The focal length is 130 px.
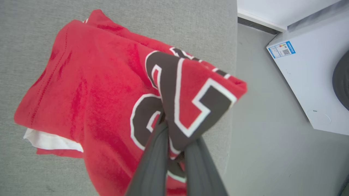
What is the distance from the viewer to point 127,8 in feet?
0.634

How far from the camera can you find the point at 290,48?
60.5 cm

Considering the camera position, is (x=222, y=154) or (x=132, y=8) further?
(x=222, y=154)

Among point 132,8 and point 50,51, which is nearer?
point 50,51

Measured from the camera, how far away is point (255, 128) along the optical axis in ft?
2.306

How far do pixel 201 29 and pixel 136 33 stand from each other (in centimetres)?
11.2

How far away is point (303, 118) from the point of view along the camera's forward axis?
0.808m

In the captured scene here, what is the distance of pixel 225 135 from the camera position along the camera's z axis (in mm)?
240

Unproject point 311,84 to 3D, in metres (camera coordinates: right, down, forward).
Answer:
(0.704, -0.058, 0.648)

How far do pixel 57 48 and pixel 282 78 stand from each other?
969 mm

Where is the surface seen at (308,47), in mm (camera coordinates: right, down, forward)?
(588, -209, 549)

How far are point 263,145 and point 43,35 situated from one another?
3.087 ft

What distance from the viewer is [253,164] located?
0.701m

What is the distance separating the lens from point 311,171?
2.625 feet

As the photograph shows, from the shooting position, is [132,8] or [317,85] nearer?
[132,8]

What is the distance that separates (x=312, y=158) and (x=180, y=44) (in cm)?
118.5

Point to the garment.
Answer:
[95,90]

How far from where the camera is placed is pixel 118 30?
0.596ft
